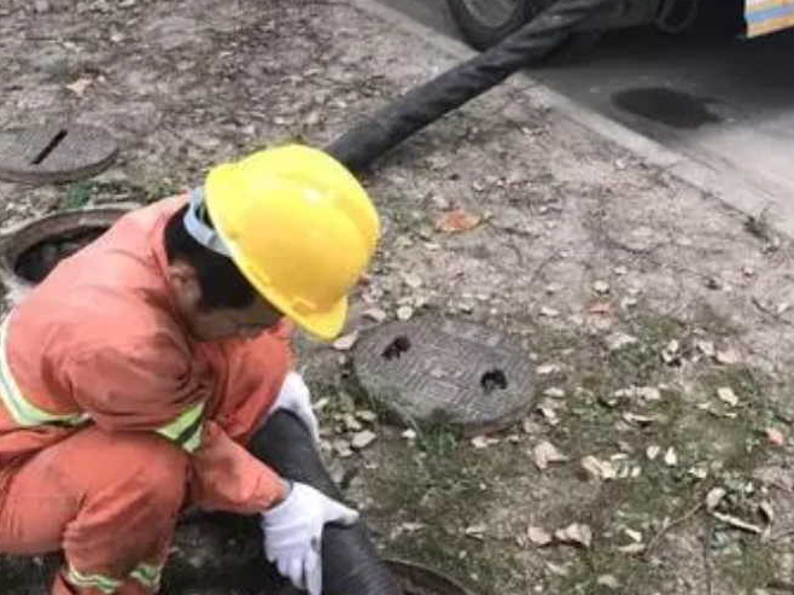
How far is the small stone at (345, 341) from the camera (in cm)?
389.6
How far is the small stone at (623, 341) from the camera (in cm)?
386.5
